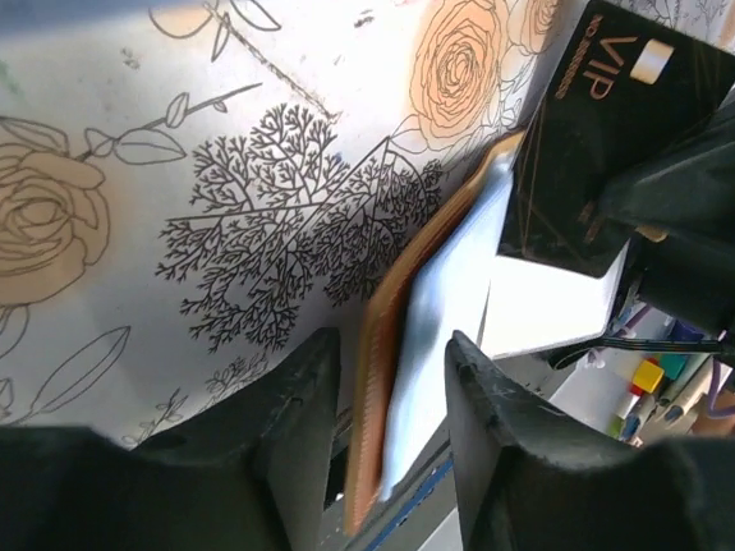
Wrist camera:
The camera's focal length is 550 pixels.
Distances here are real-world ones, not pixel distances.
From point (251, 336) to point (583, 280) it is 14.7 cm.
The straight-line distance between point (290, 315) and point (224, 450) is 6.8 cm.
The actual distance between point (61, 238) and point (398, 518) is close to 21.6 cm.
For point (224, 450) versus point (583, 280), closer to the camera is point (224, 450).
